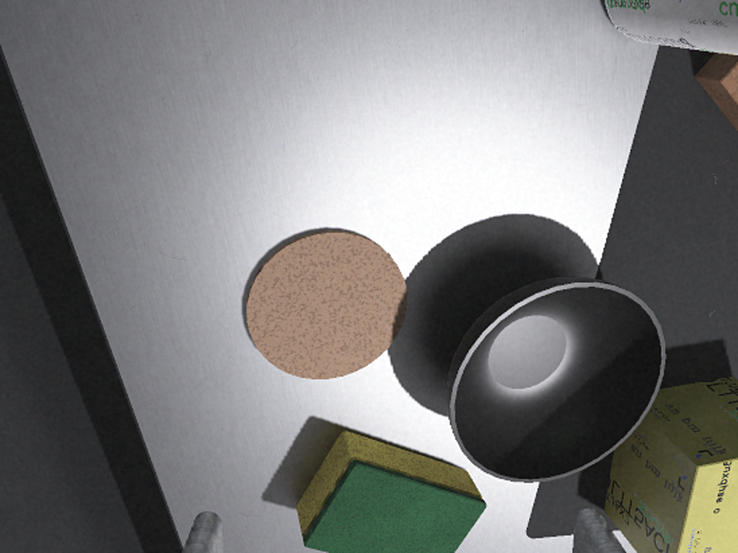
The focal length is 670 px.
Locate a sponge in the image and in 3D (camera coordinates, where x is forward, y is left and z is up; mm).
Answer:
(388, 506), at (445, -13, -153)

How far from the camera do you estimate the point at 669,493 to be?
1.528 feet

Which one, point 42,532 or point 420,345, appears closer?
point 42,532

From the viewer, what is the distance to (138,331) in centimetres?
39.1

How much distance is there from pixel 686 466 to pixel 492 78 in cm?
28.3

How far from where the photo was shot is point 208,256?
1.259 feet

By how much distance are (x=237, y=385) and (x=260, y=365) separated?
20mm

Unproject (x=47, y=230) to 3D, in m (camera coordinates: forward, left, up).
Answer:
(0.490, 0.238, 0.034)

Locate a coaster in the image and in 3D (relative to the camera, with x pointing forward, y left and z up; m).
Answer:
(326, 304), at (0.411, 0.026, -0.017)

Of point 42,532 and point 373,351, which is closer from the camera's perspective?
point 42,532

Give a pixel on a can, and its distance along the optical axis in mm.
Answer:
(702, 2), 306 mm

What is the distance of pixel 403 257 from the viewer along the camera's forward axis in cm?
41.5

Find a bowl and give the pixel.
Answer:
(554,378)

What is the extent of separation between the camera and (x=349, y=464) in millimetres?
428

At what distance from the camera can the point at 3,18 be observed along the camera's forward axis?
31.2 centimetres

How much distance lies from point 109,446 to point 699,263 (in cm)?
46.1

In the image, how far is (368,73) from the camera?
36.5cm

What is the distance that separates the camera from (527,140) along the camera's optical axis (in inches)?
15.92

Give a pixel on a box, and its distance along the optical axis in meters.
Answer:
(705, 476), 0.439 meters

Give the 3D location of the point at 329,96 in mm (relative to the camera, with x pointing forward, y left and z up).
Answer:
(364, 22, 99)

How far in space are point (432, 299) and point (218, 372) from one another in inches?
5.65
